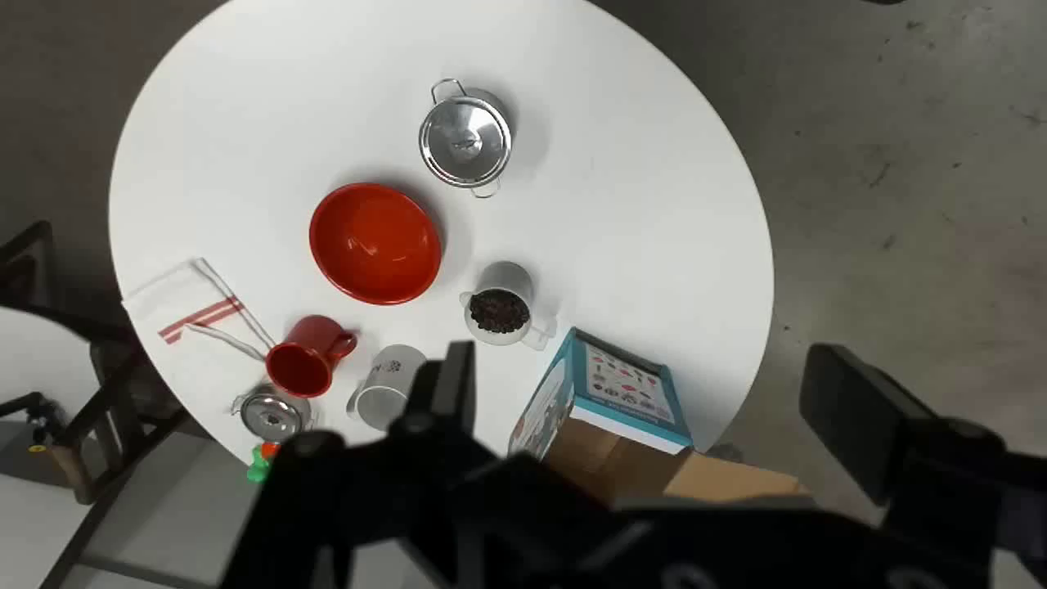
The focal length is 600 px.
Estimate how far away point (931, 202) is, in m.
1.44
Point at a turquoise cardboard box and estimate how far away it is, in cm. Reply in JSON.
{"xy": [605, 387], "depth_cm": 72.9}
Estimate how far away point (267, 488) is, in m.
0.10
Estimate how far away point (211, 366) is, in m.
0.94
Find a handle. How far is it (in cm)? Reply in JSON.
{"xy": [492, 193], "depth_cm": 74.0}
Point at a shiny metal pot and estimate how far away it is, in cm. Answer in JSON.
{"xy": [463, 133], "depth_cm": 64.4}
